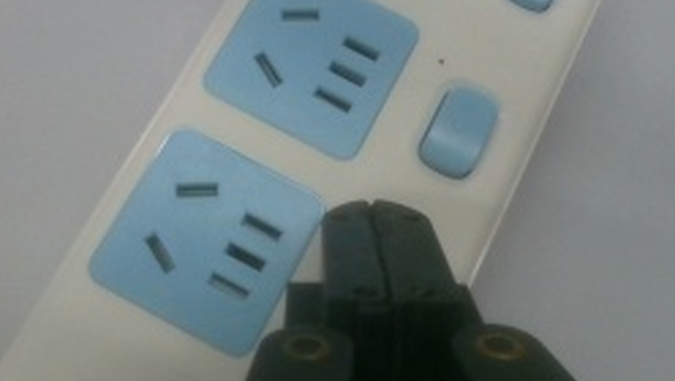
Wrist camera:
> Work out how far the spot at pixel (25, 6) is from the camera's viewpoint. Answer in cm. Use a full sentence.
The spot at pixel (25, 6) has a depth from the camera of 14.7 cm.
> Depth to the power strip located at (191, 200), please. Answer in cm. Use a full sentence. Don't guess: give "skip" if it isn't shown.
The depth of the power strip located at (191, 200) is 11.1 cm.
